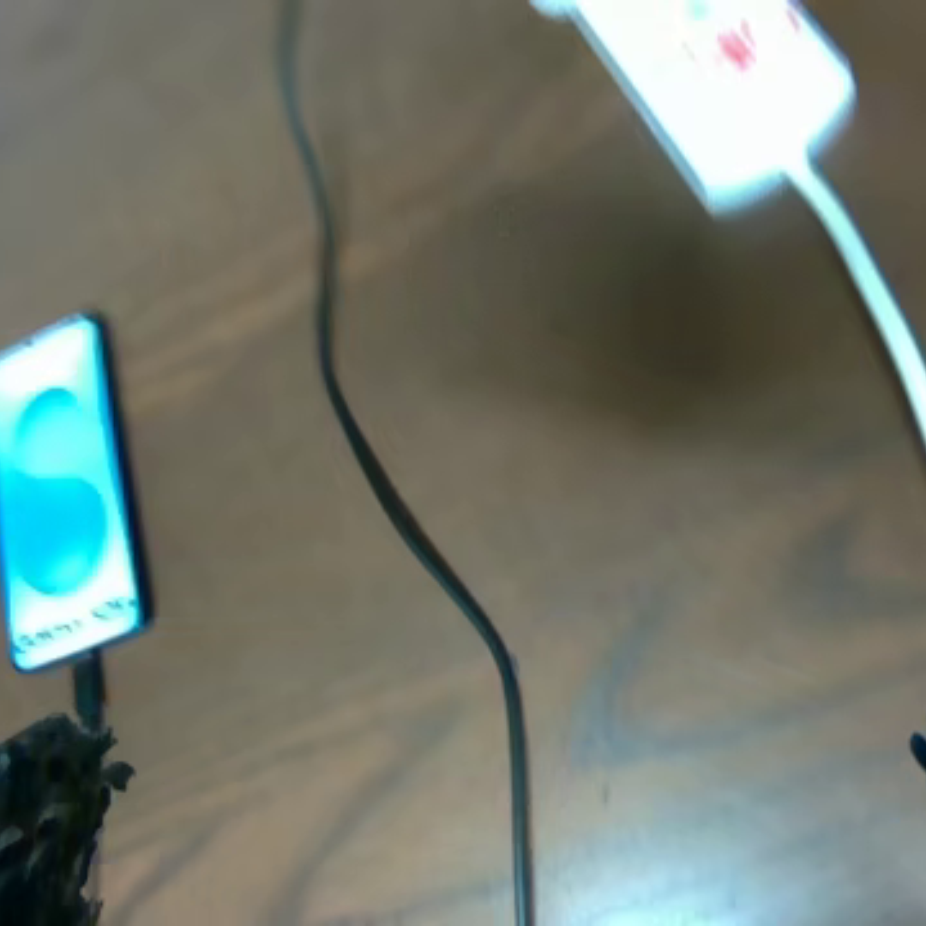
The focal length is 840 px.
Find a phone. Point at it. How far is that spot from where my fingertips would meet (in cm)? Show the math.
Where the fingertips would meet: at (479, 765), depth: about 9.5 cm
Phone: at (68, 549), depth: about 37.3 cm
Forward = object depth - fingertip depth = 37.3 - 9.5 = 27.8 cm
Right of the fingertips: about -18.5 cm
Down from the fingertips: about 0.6 cm
Total distance = sqrt(forward^2 + right^2 + down^2) = sqrt(27.8^2 + (-18.5)^2 + 0.6^2) = 33.4 cm
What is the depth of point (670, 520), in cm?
30.0
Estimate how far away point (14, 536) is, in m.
0.385
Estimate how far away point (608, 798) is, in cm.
28.6
